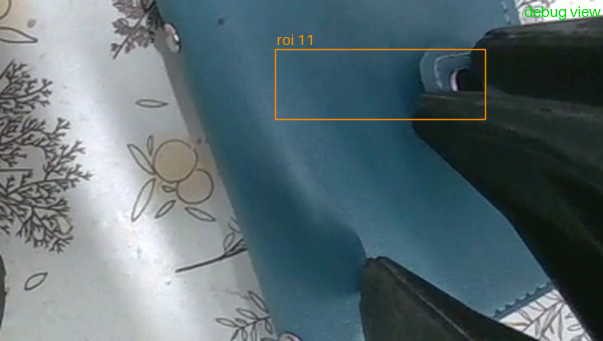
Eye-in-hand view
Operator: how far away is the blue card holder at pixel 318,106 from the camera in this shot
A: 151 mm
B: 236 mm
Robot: A
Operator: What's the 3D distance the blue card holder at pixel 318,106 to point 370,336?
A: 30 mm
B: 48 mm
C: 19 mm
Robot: B
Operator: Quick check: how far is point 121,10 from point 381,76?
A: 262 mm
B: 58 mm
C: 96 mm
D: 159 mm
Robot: B
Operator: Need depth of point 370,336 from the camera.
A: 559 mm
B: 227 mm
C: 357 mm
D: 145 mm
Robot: D
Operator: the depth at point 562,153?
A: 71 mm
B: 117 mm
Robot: B
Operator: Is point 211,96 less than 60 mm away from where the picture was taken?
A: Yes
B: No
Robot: B
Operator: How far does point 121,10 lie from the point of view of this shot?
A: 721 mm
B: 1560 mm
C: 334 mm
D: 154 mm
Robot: D
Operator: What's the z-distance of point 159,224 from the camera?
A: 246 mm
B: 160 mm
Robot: B
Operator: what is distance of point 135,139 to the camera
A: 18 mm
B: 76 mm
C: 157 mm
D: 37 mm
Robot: C
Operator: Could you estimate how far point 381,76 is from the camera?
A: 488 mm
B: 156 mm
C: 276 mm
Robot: B
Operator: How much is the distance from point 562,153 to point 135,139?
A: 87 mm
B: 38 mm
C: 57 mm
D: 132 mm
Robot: A
